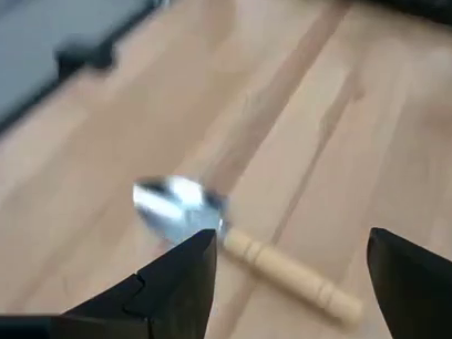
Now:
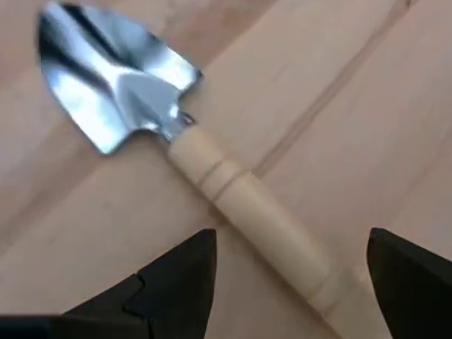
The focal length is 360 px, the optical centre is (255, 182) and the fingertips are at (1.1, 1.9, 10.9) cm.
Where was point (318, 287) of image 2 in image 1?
[319, 291]
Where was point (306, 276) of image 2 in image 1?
[311, 288]
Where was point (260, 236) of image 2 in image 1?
[282, 276]
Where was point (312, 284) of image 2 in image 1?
[315, 290]
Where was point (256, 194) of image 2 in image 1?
[274, 254]
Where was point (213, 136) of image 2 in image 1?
[243, 230]
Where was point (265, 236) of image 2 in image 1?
[284, 275]
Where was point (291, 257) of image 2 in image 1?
[301, 281]
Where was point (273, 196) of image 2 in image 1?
[283, 253]
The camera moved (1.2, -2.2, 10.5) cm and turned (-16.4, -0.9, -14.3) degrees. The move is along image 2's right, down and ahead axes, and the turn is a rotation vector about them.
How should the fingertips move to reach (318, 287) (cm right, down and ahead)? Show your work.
Match in image 1: (319, 291)
Lens distortion: small
Without the rotation = (319, 291) rotated by (16.4, 0.9, 14.3) degrees = (306, 198)
Parallax in y = 198 - 287 = -89 px
Pixels from centre = 198 - 182 = 16 px
Depth = (focal length * move down - pixels from centre * move ahead) / parallax = (360 * (-2.2) - 16 * 10.5) / (-89) = (-792 - 168) / (-89) = -960 / (-89) = 10.8 cm
Right of the camera = (x - centre x) * depth / focal length = (318 - 255) * 10.8 / 360 = 1.9 cm
Down from the camera = (y - centre y) * depth / focal length = (287 - 182) * 10.8 / 360 = 3.1 cm
From the fingertips = (right, down, depth) - fingertips = (1.9, 3.1, 10.8) - (1.1, 1.9, 10.9) = (0.8, 1.2, -0.1) cm
Between the fingers? maybe
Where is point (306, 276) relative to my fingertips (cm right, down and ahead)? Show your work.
Match in image 1: (311, 288)
Lens distortion: small
Without the rotation = (311, 288) rotated by (16.4, 0.9, 14.3) degrees = (300, 194)
Parallax in y = 194 - 276 = -82 px
Pixels from centre = 194 - 182 = 12 px
Depth = (focal length * move down - pixels from centre * move ahead) / parallax = (360 * (-2.2) - 12 * 10.5) / (-82) = (-792 - 126) / (-82) = -918 / (-82) = 11.2 cm
Right of the camera = (x - centre x) * depth / focal length = (306 - 255) * 11.2 / 360 = 1.6 cm
Down from the camera = (y - centre y) * depth / focal length = (276 - 182) * 11.2 / 360 = 2.9 cm
From the fingertips = (right, down, depth) - fingertips = (1.6, 2.9, 11.2) - (1.1, 1.9, 10.9) = (0.5, 1.0, 0.3) cm
Between the fingers? maybe
